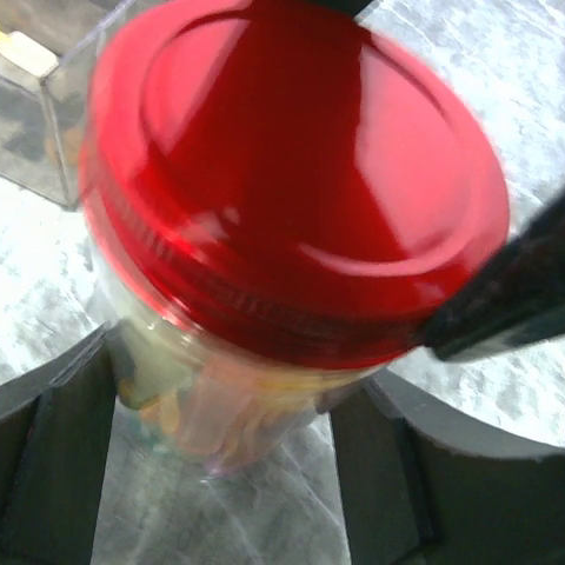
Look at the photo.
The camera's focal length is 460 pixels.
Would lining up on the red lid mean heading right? yes
